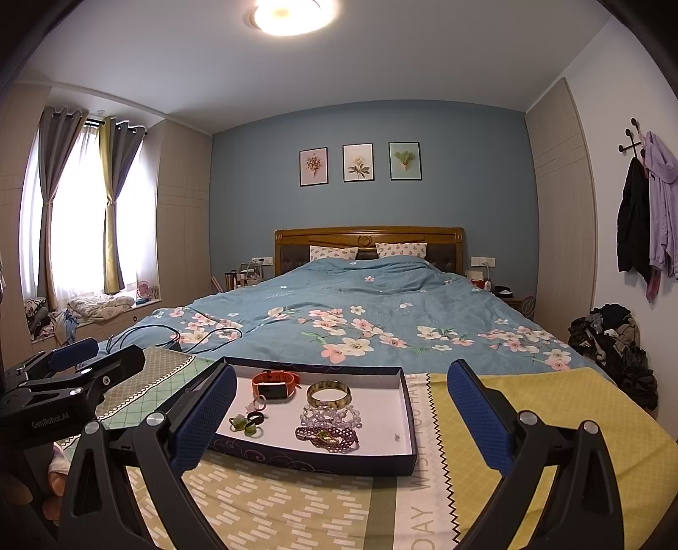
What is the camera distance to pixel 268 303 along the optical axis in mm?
1167

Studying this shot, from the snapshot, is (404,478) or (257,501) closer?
(257,501)

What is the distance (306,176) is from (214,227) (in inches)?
50.05

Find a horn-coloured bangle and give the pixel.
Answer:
(329, 391)

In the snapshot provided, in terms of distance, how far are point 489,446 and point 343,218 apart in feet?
8.170

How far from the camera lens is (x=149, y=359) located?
16.74 inches

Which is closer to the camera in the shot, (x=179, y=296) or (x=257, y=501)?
(x=257, y=501)

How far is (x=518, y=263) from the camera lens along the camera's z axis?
2.117m

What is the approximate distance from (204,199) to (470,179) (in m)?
2.906

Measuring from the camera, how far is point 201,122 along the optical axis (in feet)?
7.163

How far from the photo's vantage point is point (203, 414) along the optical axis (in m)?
0.073

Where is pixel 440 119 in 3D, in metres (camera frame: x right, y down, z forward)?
(0.996, -1.728, 2.035)

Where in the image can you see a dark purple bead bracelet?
(326, 437)

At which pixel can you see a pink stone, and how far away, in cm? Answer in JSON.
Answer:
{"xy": [255, 406], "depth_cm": 31.3}

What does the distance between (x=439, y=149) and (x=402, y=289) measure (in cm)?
153.3

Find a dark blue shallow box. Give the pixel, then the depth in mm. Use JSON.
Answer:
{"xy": [398, 462], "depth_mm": 197}

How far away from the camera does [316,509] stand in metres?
0.165

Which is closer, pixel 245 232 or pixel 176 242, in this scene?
pixel 176 242

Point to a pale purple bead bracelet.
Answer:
[331, 414]

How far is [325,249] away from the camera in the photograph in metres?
2.315

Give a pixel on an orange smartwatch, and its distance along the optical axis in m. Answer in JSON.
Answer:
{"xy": [275, 384], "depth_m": 0.339}

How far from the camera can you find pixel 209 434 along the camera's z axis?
2.91 inches

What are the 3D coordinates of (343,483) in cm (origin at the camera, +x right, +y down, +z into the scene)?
(0.3, 17.9, 19.8)
